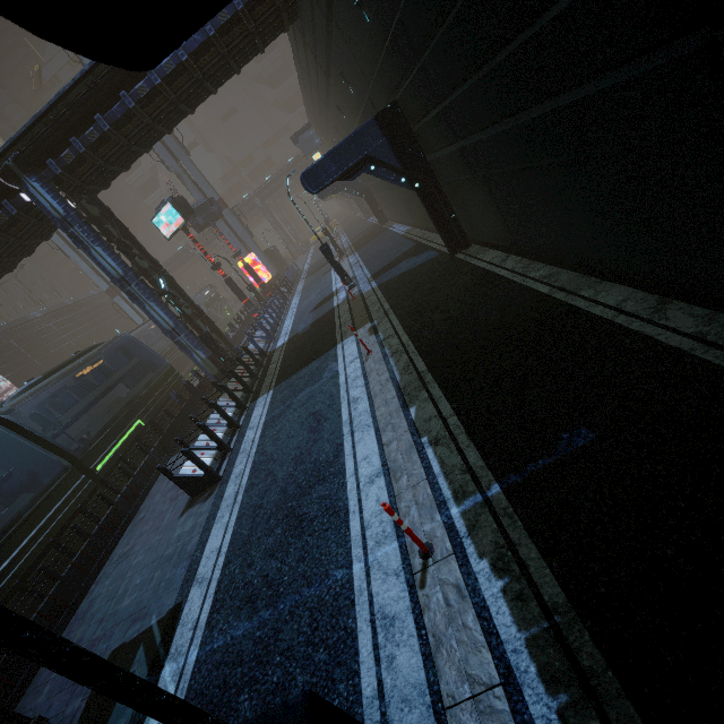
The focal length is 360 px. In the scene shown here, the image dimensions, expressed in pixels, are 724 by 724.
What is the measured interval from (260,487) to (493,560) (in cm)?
558

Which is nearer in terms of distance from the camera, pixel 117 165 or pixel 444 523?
pixel 444 523

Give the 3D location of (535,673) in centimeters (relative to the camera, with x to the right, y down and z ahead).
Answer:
(144, 258, 299)

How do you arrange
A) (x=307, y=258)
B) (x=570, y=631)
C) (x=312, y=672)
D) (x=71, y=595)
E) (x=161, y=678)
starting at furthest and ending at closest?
1. (x=307, y=258)
2. (x=71, y=595)
3. (x=161, y=678)
4. (x=312, y=672)
5. (x=570, y=631)

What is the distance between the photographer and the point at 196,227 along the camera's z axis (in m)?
28.3

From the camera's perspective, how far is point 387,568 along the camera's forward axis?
4.57 metres

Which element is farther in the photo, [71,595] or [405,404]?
[71,595]

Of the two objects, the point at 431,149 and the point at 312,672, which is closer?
the point at 312,672

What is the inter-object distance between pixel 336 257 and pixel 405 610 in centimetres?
2921

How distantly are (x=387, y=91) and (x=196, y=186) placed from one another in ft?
102

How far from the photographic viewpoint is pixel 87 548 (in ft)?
31.6

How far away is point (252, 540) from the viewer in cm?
669

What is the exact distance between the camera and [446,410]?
20.7ft

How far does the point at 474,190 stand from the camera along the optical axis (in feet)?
32.6

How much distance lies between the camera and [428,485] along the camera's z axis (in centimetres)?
520

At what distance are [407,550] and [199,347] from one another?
16113 mm

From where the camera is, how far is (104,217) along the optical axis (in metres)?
17.5

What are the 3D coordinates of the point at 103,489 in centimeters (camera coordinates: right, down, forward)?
(-919, 453, 1288)

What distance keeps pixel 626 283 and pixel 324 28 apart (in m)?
13.8

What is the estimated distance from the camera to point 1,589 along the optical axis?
8852mm

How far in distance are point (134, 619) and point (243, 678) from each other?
12.8 ft

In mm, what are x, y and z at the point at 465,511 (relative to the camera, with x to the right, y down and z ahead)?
(1299, 1881, 4543)

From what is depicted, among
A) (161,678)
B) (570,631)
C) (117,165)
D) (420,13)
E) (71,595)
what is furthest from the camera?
(117,165)
